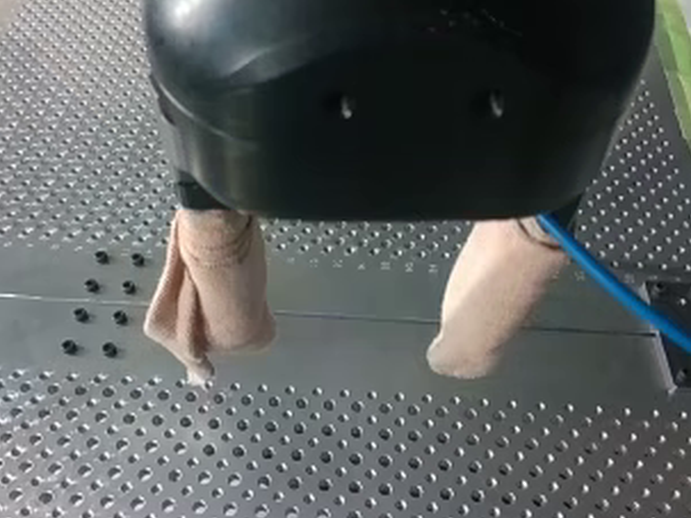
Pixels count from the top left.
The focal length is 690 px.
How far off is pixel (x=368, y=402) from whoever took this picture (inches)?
About 19.5 in

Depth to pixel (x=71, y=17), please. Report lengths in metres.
About 0.814 m

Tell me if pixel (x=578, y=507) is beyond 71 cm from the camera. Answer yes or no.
No

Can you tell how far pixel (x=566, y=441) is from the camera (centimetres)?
About 48.2 cm

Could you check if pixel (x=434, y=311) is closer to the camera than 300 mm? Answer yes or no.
No

